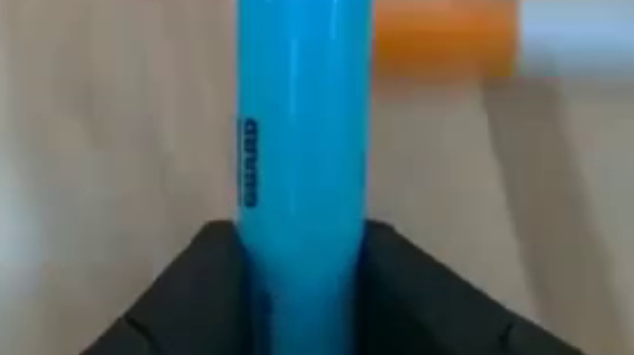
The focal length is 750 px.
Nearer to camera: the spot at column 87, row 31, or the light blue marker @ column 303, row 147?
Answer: the light blue marker @ column 303, row 147
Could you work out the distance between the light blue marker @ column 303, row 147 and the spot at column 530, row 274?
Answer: 7.2 centimeters
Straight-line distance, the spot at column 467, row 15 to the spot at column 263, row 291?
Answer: 7.2 centimeters
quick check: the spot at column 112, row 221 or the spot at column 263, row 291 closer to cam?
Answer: the spot at column 263, row 291
